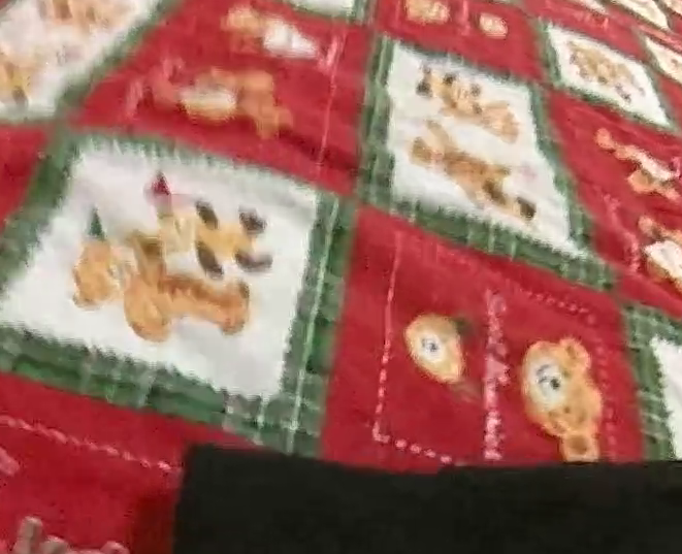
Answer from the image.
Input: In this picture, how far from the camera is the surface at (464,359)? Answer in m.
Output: 0.170 m
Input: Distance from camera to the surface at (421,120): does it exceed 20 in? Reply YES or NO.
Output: NO
